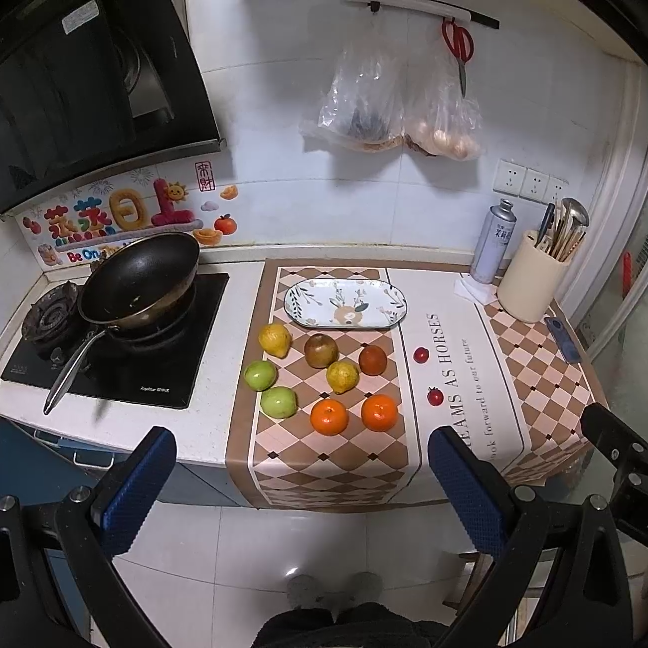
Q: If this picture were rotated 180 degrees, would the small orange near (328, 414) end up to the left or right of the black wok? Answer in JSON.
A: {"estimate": "left"}
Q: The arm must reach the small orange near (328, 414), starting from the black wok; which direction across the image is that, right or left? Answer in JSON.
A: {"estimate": "right"}
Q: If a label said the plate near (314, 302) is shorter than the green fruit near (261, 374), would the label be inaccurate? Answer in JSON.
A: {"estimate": "yes"}
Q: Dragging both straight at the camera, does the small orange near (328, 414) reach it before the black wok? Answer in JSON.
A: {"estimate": "yes"}
